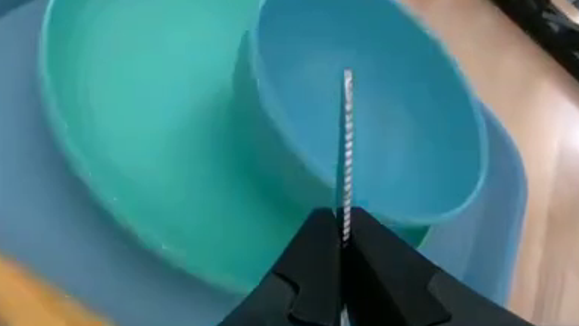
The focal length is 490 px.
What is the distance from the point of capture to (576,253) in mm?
435

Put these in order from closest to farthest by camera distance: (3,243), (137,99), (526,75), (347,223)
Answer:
(347,223)
(3,243)
(137,99)
(526,75)

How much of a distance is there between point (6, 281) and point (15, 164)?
5.9cm

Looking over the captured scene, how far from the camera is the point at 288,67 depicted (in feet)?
0.972

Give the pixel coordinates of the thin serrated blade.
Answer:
(346, 187)

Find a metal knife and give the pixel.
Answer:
[346, 149]

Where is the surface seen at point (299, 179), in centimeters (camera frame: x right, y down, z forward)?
(0.5, 0.8, 23.4)

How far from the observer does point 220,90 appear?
12.44 inches

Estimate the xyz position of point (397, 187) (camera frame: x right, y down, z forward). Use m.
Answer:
(0.064, 0.014, 0.294)

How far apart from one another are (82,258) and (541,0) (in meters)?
0.600

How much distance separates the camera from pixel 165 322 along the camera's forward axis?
241 mm

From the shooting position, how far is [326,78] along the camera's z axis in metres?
0.314

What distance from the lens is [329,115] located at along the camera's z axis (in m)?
0.313

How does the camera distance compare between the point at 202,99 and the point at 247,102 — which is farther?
the point at 202,99

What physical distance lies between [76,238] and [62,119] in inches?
2.29

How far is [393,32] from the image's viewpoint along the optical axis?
30.9 cm

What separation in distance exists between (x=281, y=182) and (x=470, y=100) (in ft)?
0.450

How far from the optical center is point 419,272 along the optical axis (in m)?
0.074
